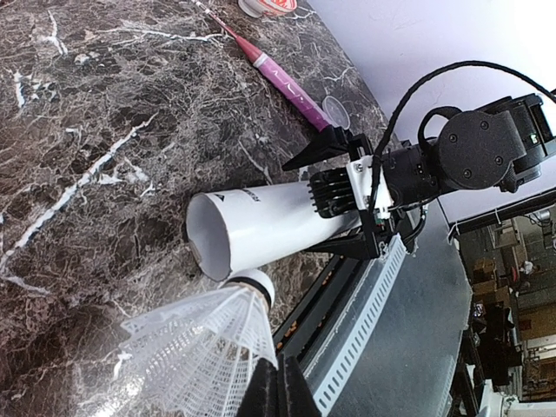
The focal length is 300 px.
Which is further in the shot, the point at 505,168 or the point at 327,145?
the point at 327,145

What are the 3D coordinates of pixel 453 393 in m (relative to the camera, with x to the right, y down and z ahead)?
(0.444, 0.443, 0.532)

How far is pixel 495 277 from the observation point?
11.160 feet

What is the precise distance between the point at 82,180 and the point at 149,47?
0.575ft

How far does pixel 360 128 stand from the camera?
0.548 meters

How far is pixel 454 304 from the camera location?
0.644 metres

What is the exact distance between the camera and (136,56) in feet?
0.866

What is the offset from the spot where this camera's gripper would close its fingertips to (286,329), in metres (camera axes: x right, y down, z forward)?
(0.013, 0.068, 0.196)

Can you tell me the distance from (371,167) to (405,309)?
339mm

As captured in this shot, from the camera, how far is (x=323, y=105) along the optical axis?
471 mm

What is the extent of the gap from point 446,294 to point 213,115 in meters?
0.654

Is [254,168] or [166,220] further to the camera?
[254,168]

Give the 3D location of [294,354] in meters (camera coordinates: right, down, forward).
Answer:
(0.024, 0.151, 0.287)

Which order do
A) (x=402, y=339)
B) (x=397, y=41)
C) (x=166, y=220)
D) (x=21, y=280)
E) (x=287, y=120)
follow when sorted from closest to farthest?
(x=21, y=280), (x=166, y=220), (x=287, y=120), (x=402, y=339), (x=397, y=41)

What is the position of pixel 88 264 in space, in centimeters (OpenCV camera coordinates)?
(-13.4, 4.0, 18.8)

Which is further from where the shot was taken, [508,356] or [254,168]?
[508,356]

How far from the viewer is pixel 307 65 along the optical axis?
0.492m

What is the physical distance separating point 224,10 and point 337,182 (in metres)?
0.355

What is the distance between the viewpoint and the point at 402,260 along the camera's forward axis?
0.495 m

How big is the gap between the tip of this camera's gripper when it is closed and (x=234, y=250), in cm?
12.4

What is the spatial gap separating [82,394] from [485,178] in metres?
0.322

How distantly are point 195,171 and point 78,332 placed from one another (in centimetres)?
17.5

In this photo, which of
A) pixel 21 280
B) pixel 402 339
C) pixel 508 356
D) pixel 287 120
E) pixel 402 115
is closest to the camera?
pixel 21 280

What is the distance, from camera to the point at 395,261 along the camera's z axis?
0.474 meters

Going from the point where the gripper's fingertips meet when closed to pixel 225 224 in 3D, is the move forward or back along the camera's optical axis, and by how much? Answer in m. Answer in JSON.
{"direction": "forward", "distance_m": 0.118}

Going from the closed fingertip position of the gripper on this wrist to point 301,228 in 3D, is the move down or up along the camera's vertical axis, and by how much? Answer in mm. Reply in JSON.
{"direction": "up", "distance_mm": 38}

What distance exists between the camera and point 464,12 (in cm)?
49.2
